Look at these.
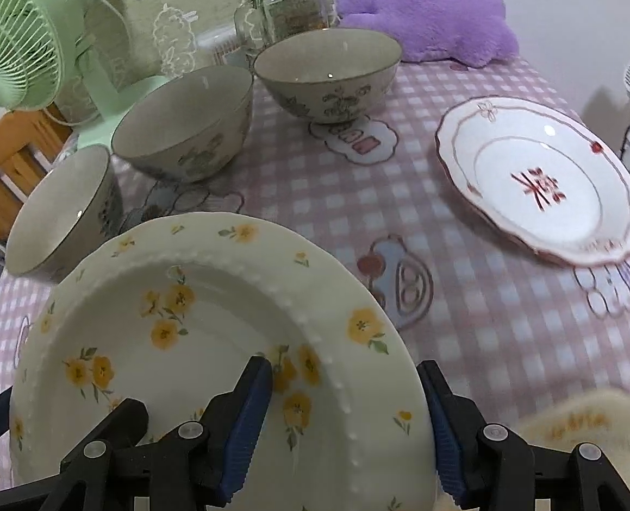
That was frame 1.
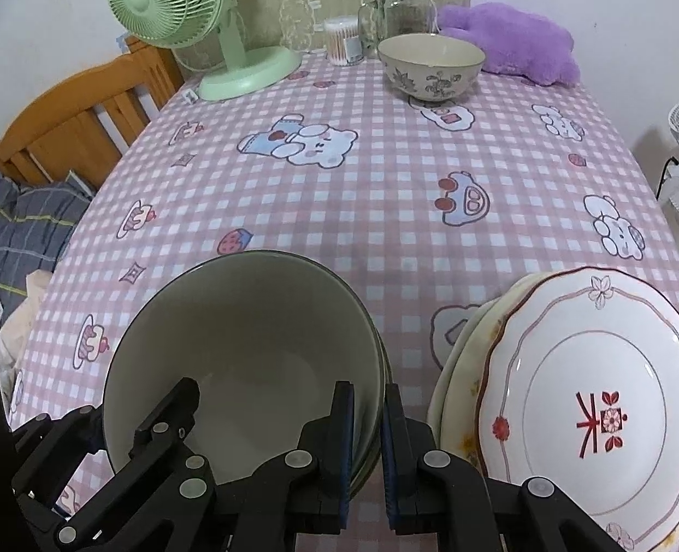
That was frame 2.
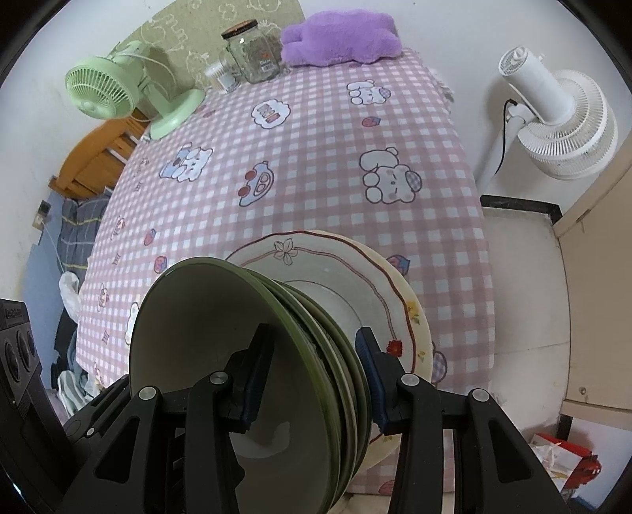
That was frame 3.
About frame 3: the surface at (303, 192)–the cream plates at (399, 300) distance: 16.7 cm.
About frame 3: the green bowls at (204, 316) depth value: 12.6 cm.
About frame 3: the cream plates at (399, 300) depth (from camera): 15.0 cm.
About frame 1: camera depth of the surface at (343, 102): 23.5 cm.
